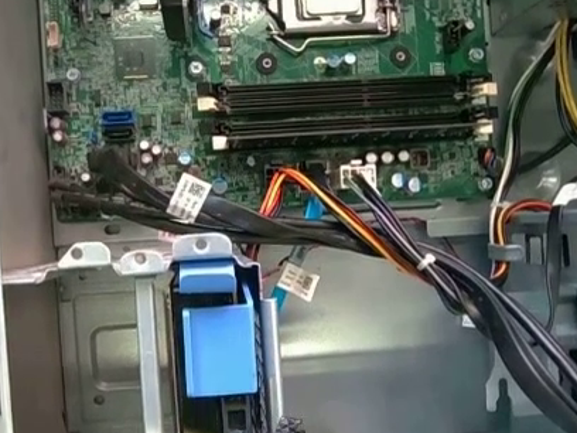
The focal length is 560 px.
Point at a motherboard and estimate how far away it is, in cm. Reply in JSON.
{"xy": [236, 36], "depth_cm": 30.5}
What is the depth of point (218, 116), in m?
0.300
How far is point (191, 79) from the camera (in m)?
0.304
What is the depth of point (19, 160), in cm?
23.9
